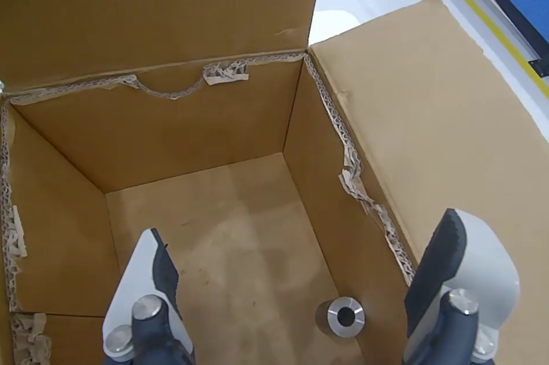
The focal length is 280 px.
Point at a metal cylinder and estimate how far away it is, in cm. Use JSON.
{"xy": [340, 318], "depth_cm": 29.2}
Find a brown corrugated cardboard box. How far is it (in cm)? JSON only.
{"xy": [122, 3], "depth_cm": 16.4}
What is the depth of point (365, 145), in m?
0.222
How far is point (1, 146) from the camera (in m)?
0.172
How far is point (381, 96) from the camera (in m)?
0.231
